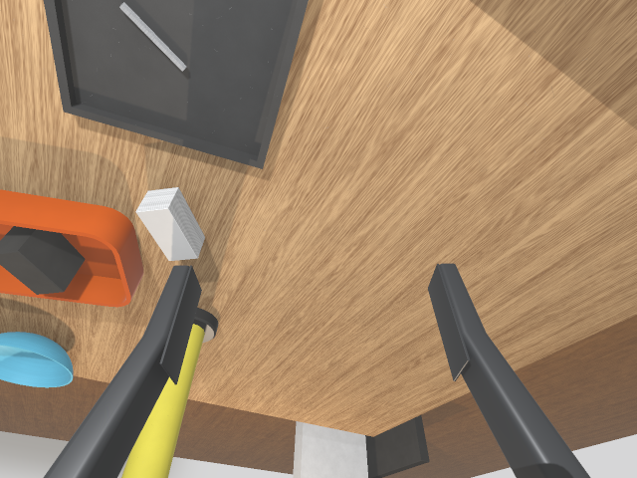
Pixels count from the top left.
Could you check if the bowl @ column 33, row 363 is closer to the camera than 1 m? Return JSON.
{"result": true}
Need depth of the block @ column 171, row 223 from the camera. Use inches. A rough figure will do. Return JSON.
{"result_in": 16}
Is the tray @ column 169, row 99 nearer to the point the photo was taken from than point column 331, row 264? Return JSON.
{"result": true}
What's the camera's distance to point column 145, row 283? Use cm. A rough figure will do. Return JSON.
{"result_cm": 54}
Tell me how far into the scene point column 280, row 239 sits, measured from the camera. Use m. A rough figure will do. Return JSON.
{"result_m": 0.47}
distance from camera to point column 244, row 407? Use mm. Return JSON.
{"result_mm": 898}
